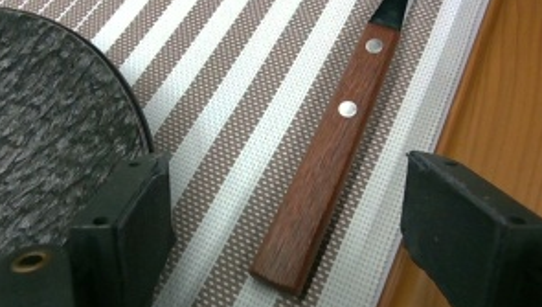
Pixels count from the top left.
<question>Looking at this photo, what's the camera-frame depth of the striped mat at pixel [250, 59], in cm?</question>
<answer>~16.7 centimeters.</answer>
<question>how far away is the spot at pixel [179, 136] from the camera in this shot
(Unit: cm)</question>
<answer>~15.2 centimeters.</answer>
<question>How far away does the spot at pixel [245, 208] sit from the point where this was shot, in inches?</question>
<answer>~5.4 inches.</answer>
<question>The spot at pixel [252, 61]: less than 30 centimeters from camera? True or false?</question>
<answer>True.</answer>
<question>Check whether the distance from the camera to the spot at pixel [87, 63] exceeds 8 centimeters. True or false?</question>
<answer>True.</answer>
